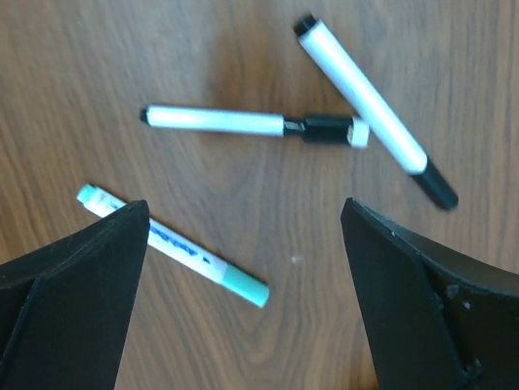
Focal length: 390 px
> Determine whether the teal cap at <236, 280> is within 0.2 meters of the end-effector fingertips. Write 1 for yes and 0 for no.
1
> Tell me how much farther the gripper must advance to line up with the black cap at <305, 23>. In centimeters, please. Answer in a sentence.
The approach-axis offset between the TCP and the black cap at <305, 23> is 7.7 centimeters.
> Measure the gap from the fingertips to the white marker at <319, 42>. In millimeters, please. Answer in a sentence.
The Euclidean distance from the gripper fingertips to the white marker at <319, 42> is 80 millimeters.
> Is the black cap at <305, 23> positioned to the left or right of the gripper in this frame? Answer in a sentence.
Relative to the gripper, the black cap at <305, 23> is on the right.
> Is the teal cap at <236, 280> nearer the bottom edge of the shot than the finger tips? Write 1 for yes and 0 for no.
1.
